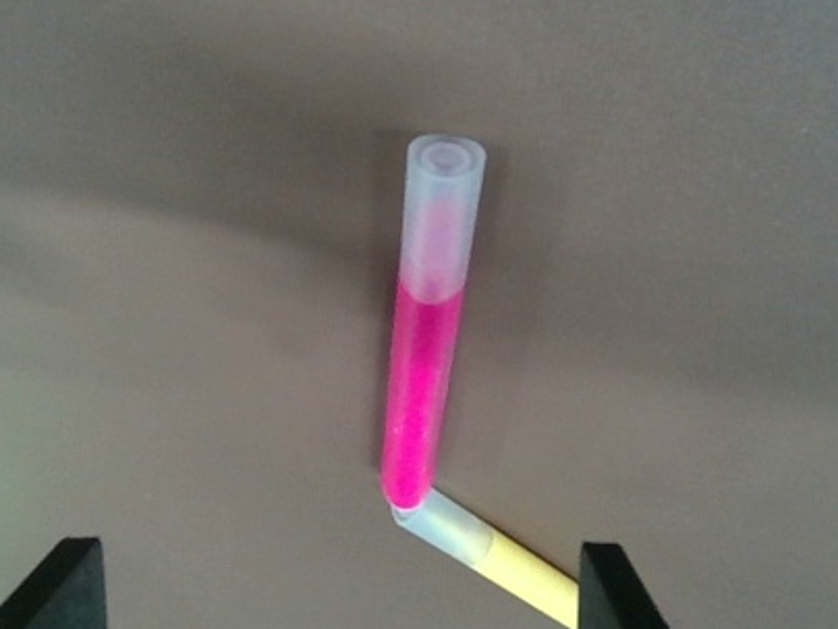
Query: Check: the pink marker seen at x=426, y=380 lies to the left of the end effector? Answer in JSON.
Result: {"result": false}
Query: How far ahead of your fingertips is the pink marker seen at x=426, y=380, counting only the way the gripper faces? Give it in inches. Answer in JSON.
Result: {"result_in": 1.7}
